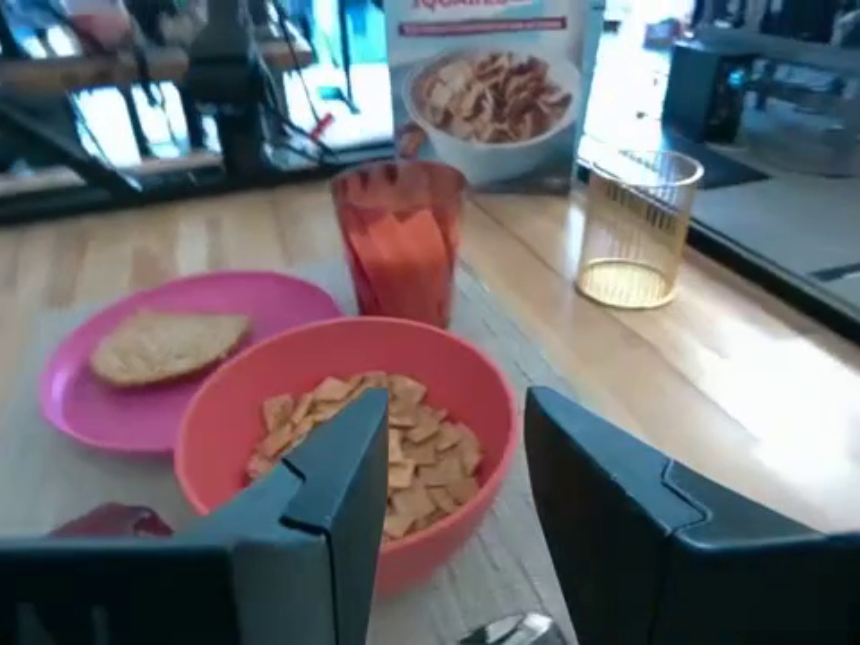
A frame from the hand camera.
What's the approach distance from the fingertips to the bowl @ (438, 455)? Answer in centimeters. 14.4 centimeters along the approach axis.
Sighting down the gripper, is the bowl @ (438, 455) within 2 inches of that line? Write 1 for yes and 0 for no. 0
